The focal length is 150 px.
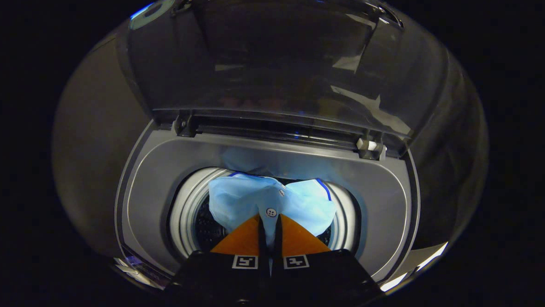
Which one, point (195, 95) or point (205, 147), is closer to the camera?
point (195, 95)

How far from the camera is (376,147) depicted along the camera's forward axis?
138 millimetres

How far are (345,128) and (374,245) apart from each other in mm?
172

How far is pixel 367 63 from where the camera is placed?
0.264 feet

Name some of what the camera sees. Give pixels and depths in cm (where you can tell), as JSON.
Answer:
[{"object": "grey top-loading washing machine", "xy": [157, 167], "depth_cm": 15.2}, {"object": "light blue garment", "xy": [250, 199]}, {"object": "white hinge stub", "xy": [370, 144], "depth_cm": 13.7}, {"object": "grey top deck", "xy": [379, 199], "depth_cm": 14.7}]

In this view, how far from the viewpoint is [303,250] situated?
0.07 metres

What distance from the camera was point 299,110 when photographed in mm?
132

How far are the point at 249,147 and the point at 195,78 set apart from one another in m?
0.10

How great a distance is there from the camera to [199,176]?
0.644ft

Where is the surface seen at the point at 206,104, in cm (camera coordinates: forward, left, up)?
(13.7, 6.7, 5.7)

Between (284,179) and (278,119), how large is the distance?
0.09m

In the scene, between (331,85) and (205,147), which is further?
(205,147)

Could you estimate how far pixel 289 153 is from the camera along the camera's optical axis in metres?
0.14

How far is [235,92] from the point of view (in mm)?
124

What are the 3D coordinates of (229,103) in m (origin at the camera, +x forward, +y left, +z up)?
(0.134, 0.041, 0.055)

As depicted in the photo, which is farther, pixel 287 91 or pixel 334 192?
pixel 334 192

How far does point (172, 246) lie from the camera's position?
137 millimetres

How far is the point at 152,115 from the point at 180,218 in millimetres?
165
